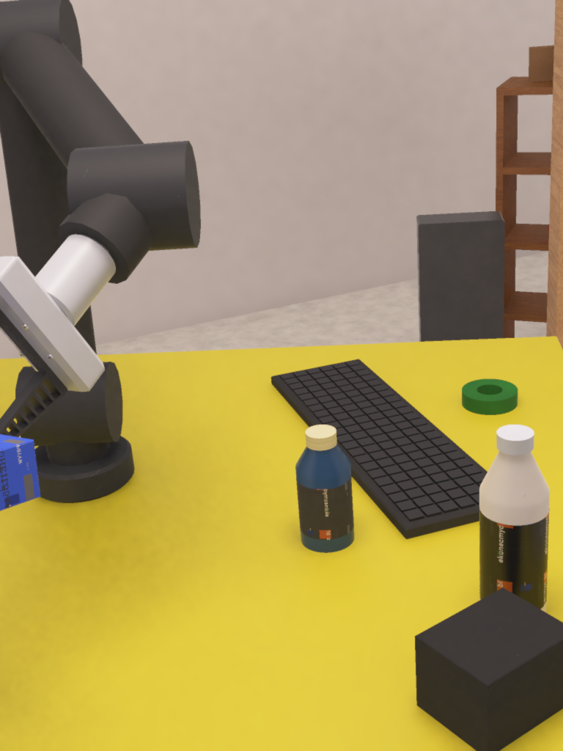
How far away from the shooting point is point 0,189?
3.643 metres

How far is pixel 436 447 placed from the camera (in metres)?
1.187

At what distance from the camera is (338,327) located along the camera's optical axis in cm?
395.5

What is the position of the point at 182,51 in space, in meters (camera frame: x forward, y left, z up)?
(3.726, 0.352, 1.155)

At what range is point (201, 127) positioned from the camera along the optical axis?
384.5cm

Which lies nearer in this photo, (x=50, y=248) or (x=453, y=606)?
(x=453, y=606)

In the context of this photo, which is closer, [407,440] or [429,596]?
[429,596]

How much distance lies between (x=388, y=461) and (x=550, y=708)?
0.408 m

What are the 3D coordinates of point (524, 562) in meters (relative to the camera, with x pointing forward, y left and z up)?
(0.868, -0.202, -0.155)

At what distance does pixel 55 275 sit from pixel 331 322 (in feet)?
10.524

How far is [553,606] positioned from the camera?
92.3cm

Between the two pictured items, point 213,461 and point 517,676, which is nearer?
point 517,676

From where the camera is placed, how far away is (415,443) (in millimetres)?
1198

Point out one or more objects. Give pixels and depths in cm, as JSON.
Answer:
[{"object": "bottle", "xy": [514, 520], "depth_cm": 85.3}]

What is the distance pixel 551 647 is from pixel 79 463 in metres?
0.589

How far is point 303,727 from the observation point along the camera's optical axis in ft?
2.640

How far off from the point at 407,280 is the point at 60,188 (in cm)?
342.3

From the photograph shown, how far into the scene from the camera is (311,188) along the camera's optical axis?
4.098m
